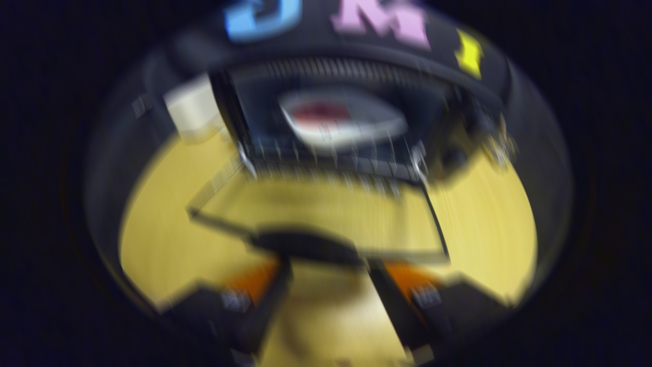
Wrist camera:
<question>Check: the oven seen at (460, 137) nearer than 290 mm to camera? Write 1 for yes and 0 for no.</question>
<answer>1</answer>
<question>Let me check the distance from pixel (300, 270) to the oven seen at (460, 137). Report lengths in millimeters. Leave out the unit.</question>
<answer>245</answer>
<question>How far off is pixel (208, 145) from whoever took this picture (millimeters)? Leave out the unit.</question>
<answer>275</answer>
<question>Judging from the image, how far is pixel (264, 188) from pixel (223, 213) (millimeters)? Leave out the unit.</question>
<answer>69</answer>
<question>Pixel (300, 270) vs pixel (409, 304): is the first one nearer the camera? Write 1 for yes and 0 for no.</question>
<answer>0</answer>
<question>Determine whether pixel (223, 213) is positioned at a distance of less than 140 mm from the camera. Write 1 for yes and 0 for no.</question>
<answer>0</answer>
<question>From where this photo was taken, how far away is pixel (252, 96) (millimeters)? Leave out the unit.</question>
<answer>171</answer>
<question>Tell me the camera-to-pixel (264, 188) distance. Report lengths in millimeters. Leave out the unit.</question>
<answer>212</answer>
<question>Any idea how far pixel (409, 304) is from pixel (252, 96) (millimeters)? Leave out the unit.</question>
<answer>282</answer>
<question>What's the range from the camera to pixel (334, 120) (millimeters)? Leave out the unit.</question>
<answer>192</answer>
